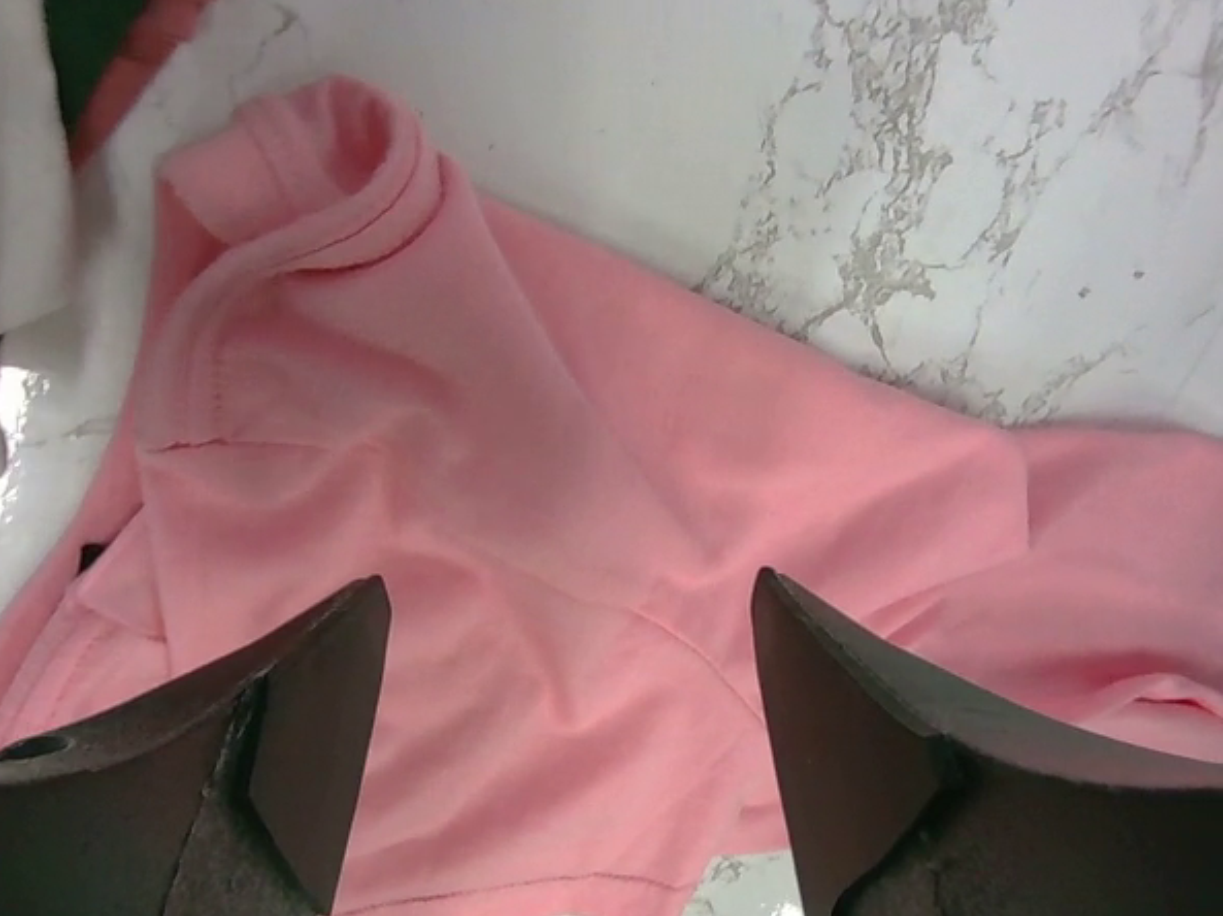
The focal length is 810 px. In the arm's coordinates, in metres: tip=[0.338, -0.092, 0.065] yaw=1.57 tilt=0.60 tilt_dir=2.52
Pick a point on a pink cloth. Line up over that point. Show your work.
Pink cloth: at (405, 382)
Where the gripper would land: (526, 546)
Offset right in the picture ≈ -0.022 m
Offset up in the picture ≈ 0.036 m
Picture right, in the arm's axes = (cos(yaw), sin(yaw)) = (cos(1.57), sin(1.57)) = (0.001, 1.000)
Picture up, in the arm's axes = (-sin(yaw), cos(yaw)) = (-1.000, 0.001)
Move = offset right × picture right + offset up × picture up = -0.022 × (0.001, 1.000) + 0.036 × (-1.000, 0.001) = (-0.036, -0.022) m
New position = tip + move = (0.338, -0.092) + (-0.036, -0.022) = (0.302, -0.114) m
Length of the move = √((-0.036)² + (-0.022)²) = 0.042 m
Lined up before the move (within 0.02 m)? 0.042 ≥ 0.02, so no
